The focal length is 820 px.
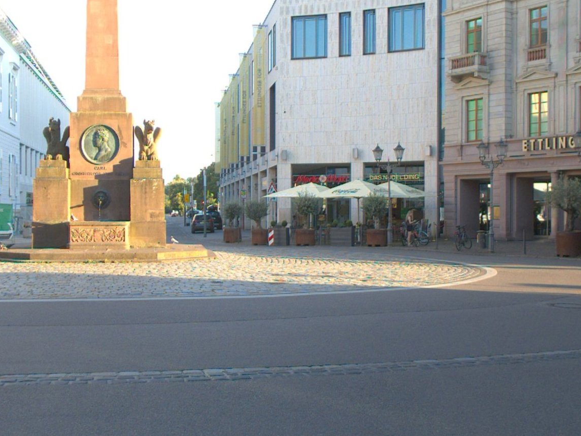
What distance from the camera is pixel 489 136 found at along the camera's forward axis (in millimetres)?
43593

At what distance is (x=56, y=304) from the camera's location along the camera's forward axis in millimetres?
12586

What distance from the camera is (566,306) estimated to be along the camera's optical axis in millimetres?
13714

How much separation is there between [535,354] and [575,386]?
1.81 metres

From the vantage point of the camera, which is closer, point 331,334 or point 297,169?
point 331,334

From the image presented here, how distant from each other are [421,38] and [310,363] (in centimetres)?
4067

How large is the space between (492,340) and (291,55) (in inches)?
1642

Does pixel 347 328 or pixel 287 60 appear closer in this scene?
pixel 347 328

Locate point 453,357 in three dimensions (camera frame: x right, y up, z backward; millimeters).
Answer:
(1732, -1413, -8935)

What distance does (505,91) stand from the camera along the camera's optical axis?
141ft

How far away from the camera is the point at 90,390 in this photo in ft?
22.7

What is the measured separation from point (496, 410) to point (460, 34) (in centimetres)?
4078

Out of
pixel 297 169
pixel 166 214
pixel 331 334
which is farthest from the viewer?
pixel 297 169

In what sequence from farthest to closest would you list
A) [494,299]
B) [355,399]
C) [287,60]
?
1. [287,60]
2. [494,299]
3. [355,399]

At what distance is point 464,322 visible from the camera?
37.7ft

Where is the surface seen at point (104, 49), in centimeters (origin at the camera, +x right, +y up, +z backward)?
(-531, 458, -2310)

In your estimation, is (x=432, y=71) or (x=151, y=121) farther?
(x=432, y=71)

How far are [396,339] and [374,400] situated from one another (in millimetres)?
3096

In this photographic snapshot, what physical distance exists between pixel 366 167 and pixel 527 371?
46909 mm

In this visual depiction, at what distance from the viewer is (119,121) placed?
897 inches

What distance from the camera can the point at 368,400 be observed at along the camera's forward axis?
6.82m

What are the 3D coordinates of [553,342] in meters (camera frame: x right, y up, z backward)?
(3.11, -1.41, -10.01)

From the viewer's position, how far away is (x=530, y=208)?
43.3m
